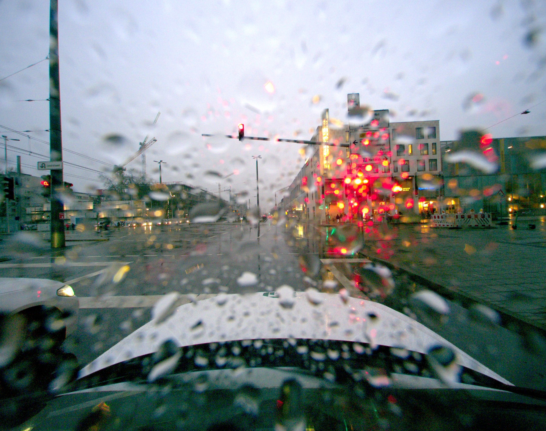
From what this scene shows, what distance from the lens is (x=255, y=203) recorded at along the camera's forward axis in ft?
131

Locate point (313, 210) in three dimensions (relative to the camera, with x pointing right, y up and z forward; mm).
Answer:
(10247, 1116, 56301)

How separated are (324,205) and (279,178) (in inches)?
657

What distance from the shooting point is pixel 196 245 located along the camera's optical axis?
34.2 ft

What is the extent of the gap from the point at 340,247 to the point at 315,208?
42545 millimetres

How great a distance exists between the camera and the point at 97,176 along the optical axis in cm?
1111

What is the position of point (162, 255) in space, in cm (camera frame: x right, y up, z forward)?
(-447, -158, 798)

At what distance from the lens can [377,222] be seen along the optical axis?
83.1 ft

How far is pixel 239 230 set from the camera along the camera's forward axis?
39.5 meters

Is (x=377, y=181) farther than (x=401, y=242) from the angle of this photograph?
Yes

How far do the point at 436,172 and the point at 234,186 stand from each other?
43.0 meters

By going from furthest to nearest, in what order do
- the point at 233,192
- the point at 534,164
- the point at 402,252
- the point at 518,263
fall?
the point at 534,164
the point at 233,192
the point at 402,252
the point at 518,263

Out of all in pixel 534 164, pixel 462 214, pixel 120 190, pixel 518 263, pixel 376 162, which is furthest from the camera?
pixel 120 190

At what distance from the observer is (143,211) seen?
71263 millimetres

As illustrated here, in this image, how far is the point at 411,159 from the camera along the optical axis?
9960 millimetres

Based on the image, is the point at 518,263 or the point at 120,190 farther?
the point at 120,190

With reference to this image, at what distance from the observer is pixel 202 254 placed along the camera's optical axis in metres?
7.98

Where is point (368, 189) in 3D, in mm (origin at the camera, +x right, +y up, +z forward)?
(20135, 5363, 44717)

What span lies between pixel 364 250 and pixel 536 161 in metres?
69.5

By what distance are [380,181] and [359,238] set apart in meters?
43.4

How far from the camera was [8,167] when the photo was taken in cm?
916

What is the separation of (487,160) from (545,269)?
6174 centimetres

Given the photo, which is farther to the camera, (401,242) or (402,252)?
(401,242)
